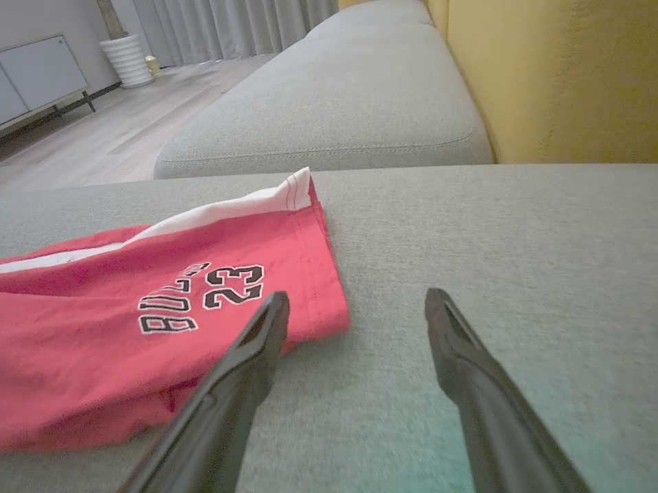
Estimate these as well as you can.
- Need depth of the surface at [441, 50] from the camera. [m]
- 0.880 meters
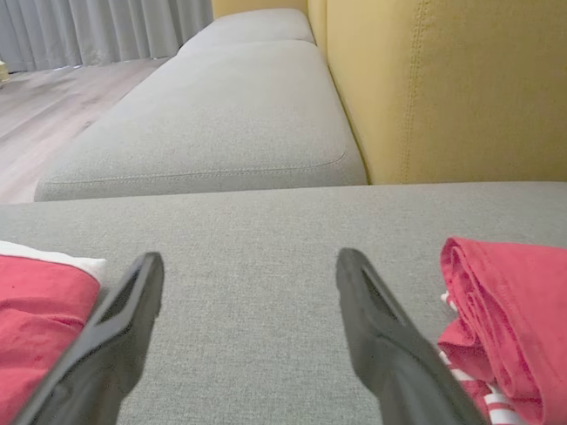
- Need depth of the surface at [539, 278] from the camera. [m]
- 0.259 meters
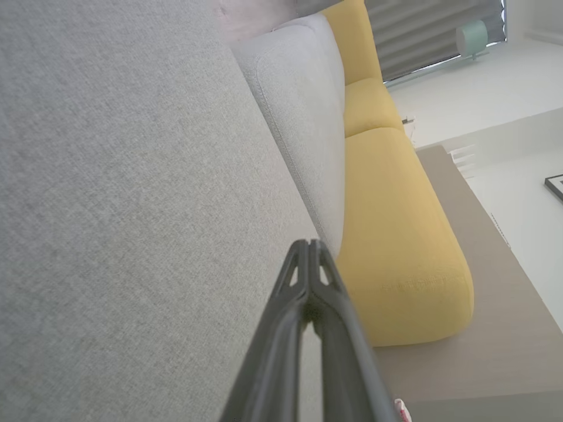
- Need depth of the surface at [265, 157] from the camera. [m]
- 0.360 meters
